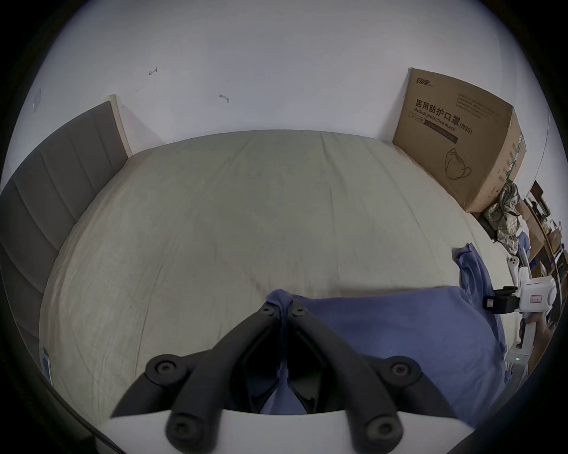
The depth at the point at (164,208) is 31.5 centimeters.
Measured point to point, the point at (402,148) and the point at (164,208) are 110.0 centimeters apart.
Depth comparison of the point at (402,148) and the point at (320,333): the farther is the point at (402,148).
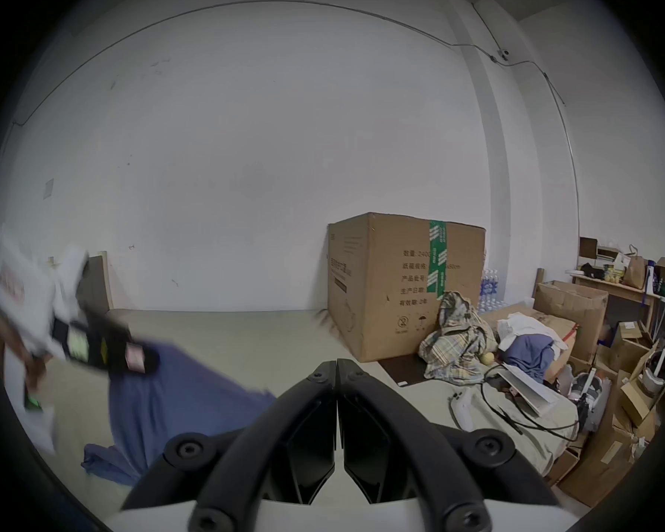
The depth at the point at (259,255) is 114.6 centimeters.
Measured point to point, the point at (187,307) and the point at (300,132) are 124.4 centimeters apart.
Depth comparison of the point at (333,317) and the point at (405,259): the farther is the point at (333,317).
